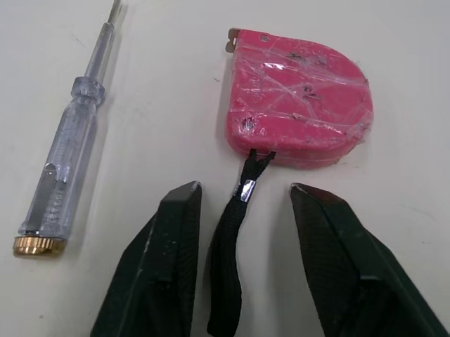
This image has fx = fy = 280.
Prompt: Give your best guess for how wide the pink tape measure is. Roughly is fine.
Response: 57mm

Prompt: Can you tell how far the pink tape measure is from the camera? Roughly is fine.
Response: 108mm

